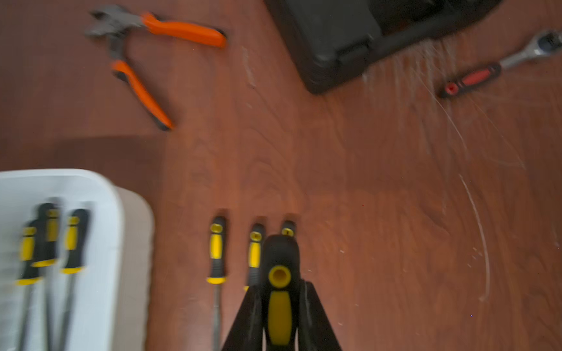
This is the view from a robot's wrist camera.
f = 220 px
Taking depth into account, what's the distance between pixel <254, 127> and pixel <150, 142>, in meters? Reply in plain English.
As the crow flies, pixel <254, 127> to pixel <150, 142> is 0.126 m.
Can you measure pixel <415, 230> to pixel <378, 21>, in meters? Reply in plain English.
A string stretched from pixel <415, 230> to pixel <378, 21> would measure 0.209 m.
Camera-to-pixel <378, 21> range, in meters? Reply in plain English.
The distance between the lens and pixel <378, 21> is 0.226 m.
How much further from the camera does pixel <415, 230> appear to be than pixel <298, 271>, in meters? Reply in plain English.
Taking pixel <298, 271> as the reference, pixel <415, 230> is farther away by 0.146 m.
